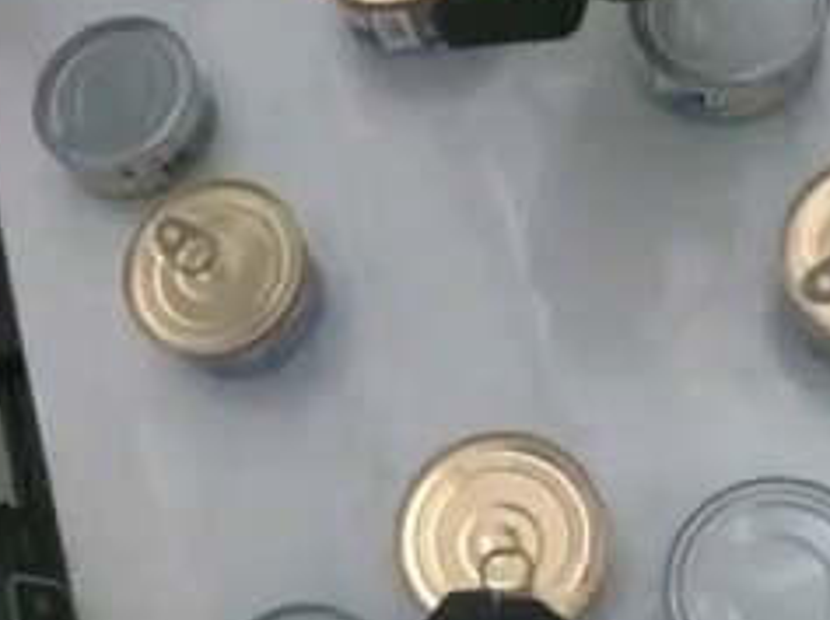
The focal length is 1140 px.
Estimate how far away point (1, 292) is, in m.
0.598
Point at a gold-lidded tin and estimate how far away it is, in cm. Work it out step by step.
Pixel: (225, 285)
Opposite edges: (178, 197), (264, 369)
Size in pixels = √((264 − 178)² + (369 − 197)²) = 192 px
Physical size ≈ 9.1 cm
Depth = focal length × physical size ÷ size in pixels = 1140 × 9.1 ÷ 192 = 54.0 cm
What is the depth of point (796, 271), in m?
0.454
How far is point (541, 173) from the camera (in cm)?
53.6
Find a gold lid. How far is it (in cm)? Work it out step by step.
Pixel: (506, 509)
Opposite edges: (400, 525), (604, 525)
Size in pixels = 604 − 400 = 204 px
Physical size ≈ 8.2 cm
Depth = focal length × physical size ÷ size in pixels = 1140 × 8.2 ÷ 204 = 45.8 cm
